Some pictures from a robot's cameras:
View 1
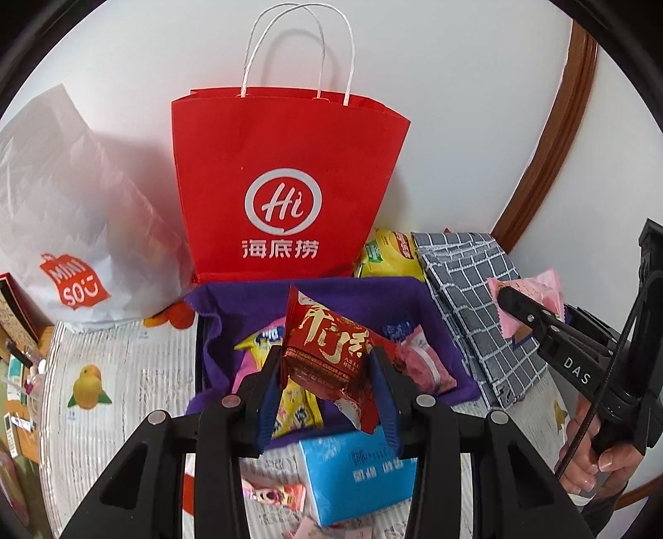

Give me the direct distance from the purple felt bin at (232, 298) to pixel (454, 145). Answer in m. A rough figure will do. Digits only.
0.44
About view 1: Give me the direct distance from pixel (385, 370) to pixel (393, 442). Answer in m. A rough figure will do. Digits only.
0.03
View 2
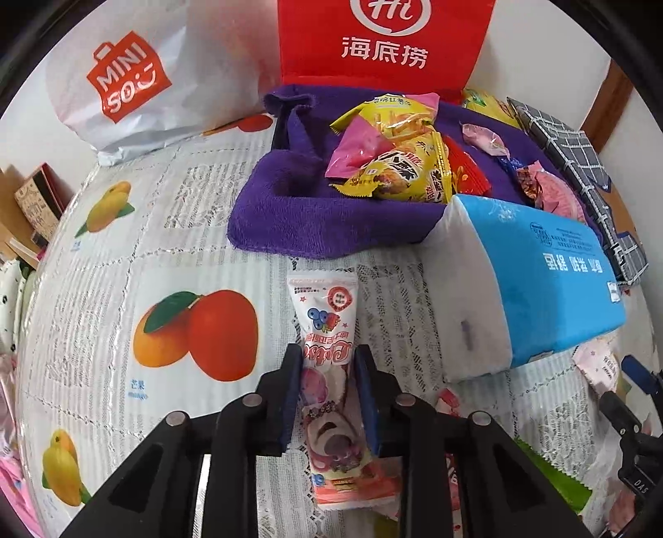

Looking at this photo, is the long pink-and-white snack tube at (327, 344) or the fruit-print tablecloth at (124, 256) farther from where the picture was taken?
fruit-print tablecloth
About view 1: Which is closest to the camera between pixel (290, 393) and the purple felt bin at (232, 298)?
pixel (290, 393)
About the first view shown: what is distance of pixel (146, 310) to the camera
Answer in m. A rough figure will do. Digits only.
0.28
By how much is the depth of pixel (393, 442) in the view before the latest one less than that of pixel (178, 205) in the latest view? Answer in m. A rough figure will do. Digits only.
0.10
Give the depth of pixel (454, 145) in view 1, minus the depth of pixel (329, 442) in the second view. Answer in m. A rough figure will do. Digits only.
0.27
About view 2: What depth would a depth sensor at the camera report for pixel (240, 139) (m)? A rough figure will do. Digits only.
0.21
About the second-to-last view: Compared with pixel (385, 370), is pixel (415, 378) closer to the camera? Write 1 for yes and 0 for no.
0
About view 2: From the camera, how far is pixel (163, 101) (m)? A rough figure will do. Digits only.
0.16
